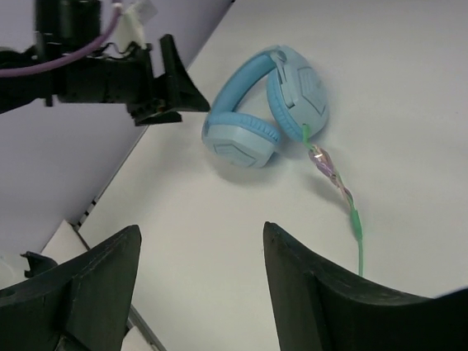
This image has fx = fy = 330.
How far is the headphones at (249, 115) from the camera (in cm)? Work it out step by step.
Physical size: about 16.7 cm
Endpoints: (205, 143), (316, 75)
Size in the image = sqrt((316 - 205)^2 + (143 - 75)^2) = 130 px
Distance from the camera = focal length * physical size / size in the image = 330 * 16.7 / 130 = 42.4 cm
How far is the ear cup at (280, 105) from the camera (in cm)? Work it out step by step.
Physical size: about 8.7 cm
Endpoints: (268, 77), (295, 139)
Size in the image = sqrt((295 - 268)^2 + (139 - 77)^2) = 68 px
Distance from the camera = focal length * physical size / size in the image = 330 * 8.7 / 68 = 42.2 cm
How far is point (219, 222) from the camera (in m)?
0.480
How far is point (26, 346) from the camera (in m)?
0.060
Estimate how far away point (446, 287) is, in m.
0.284
